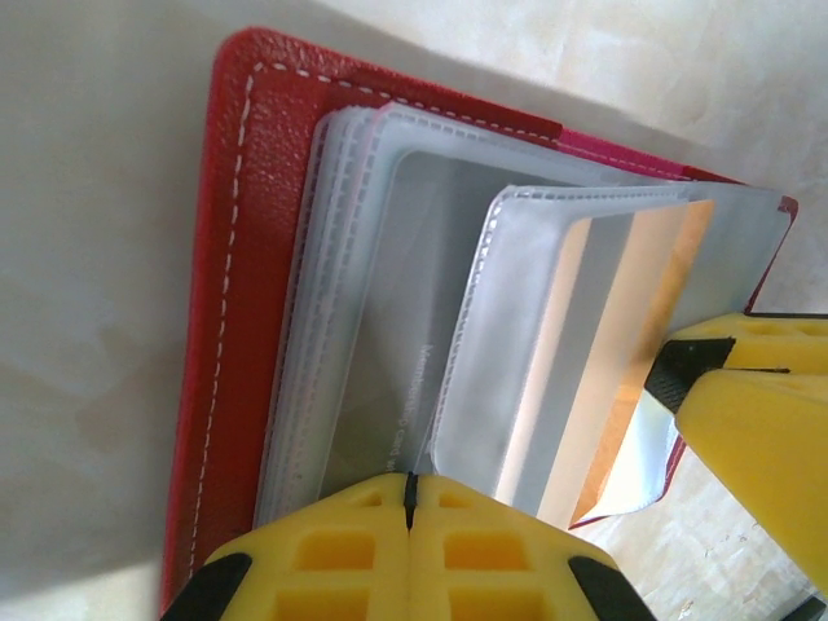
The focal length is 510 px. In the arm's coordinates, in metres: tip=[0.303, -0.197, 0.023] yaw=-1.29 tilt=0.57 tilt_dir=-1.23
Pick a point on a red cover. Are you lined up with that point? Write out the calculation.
Red cover: pixel (277, 83)
Spot straight below the gripper: (378, 463)
Offset right in the image ≈ -0.017 m
Offset up in the image ≈ 0.071 m
Image right, in the arm's axes = (cos(yaw), sin(yaw)) = (cos(-1.29), sin(-1.29)) = (0.277, -0.961)
Image up, in the arm's axes = (-sin(yaw), cos(yaw)) = (0.961, 0.277)
Move = offset right × image right + offset up × image up = -0.017 × (0.277, -0.961) + 0.071 × (0.961, 0.277) = (0.064, 0.036) m
New position = tip + move = (0.303, -0.197) + (0.064, 0.036) = (0.367, -0.161) m
Distance to move = √(0.064² + 0.036²) = 0.073 m
Lined up (within 0.02 m)? 0.073 ≥ 0.02, so no
